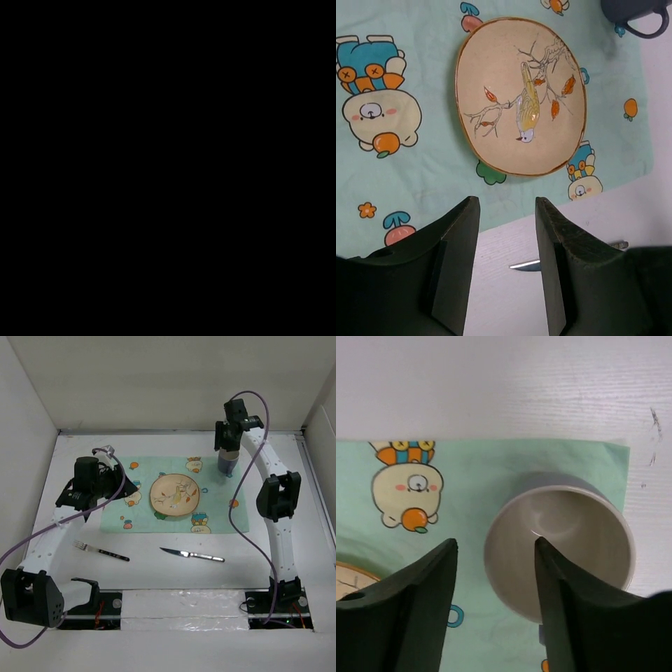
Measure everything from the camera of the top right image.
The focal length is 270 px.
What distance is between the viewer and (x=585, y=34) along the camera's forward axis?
0.42m

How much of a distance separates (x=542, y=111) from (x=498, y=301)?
0.26 meters

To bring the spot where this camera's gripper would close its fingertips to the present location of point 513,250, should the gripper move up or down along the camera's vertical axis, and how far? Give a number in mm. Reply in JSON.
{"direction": "down", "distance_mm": 90}

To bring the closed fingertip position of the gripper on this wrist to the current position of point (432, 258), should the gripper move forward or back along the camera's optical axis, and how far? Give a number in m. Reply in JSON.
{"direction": "back", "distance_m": 0.077}

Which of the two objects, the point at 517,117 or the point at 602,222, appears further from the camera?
the point at 602,222

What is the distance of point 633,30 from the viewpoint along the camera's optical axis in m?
0.43

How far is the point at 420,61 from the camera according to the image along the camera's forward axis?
299 millimetres

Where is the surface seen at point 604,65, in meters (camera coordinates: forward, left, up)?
(0.442, -0.165, 0.168)

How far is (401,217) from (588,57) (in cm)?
35.6

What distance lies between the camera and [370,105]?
277 mm

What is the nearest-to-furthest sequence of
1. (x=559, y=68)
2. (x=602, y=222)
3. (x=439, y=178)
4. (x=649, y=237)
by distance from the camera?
1. (x=439, y=178)
2. (x=559, y=68)
3. (x=602, y=222)
4. (x=649, y=237)

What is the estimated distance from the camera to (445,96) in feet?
1.02

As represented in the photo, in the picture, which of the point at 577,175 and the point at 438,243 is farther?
the point at 577,175

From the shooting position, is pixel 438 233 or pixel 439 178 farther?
pixel 439 178

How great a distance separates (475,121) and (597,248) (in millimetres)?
264

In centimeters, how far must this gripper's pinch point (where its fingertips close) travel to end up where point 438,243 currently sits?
6.9

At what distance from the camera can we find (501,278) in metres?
0.35

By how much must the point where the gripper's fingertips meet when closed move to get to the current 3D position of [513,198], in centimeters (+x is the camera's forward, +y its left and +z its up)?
(21.1, -1.3, -2.2)

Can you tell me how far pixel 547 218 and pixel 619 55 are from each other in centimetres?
45.0

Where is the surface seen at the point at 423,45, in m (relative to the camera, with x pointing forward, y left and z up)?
(0.301, 0.087, 0.133)

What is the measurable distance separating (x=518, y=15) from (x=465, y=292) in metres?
0.35

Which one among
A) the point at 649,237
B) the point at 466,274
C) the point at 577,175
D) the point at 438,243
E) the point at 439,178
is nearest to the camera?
the point at 438,243

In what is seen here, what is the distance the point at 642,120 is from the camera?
49.3 centimetres

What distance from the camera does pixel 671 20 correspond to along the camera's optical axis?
53.9cm

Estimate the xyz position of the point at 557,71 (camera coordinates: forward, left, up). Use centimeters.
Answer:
(38.2, -7.5, 13.5)

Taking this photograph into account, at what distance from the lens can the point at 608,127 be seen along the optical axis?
1.469 ft

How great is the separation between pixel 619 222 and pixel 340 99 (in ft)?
1.43
